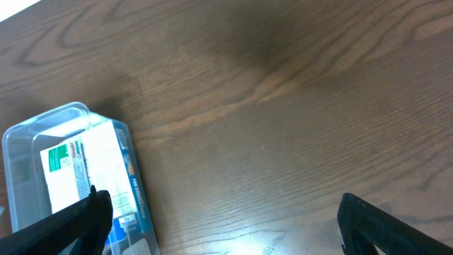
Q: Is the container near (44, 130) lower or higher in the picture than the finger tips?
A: higher
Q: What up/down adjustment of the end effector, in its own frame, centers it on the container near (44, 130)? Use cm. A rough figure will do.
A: down 7 cm
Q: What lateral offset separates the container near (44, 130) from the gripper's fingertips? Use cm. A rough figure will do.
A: left 25 cm
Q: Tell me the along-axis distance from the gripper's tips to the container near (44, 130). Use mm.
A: about 216 mm
